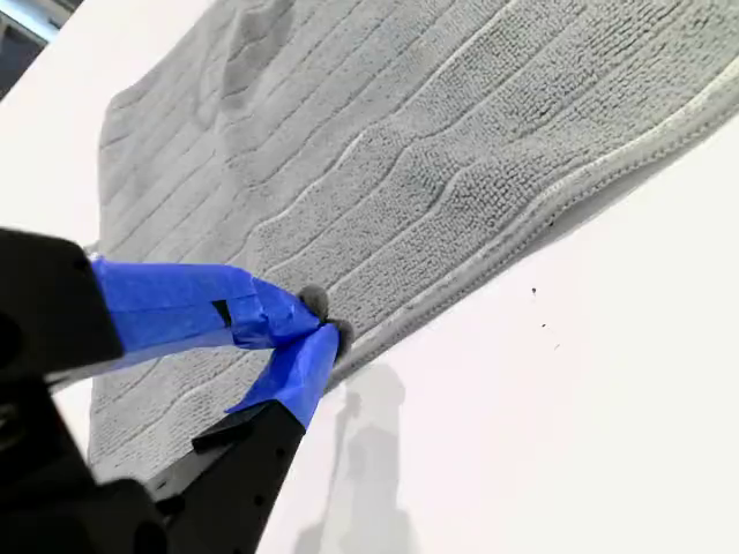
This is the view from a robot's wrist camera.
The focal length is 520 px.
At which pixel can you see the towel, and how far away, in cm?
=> (404, 151), 17.7 centimeters
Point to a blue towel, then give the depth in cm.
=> I can't tell, because I don't see any blue towel.
